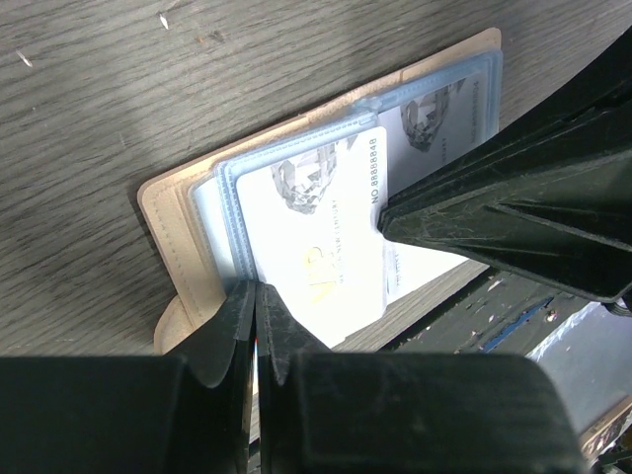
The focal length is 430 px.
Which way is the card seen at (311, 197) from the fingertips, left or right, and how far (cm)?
2.1 centimetres to the right, approximately.
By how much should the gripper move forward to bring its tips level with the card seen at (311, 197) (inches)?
The card seen at (311, 197): 0.9 inches.
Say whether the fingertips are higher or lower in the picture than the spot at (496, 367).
The fingertips are higher in the picture.
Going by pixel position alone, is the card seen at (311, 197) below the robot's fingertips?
No.
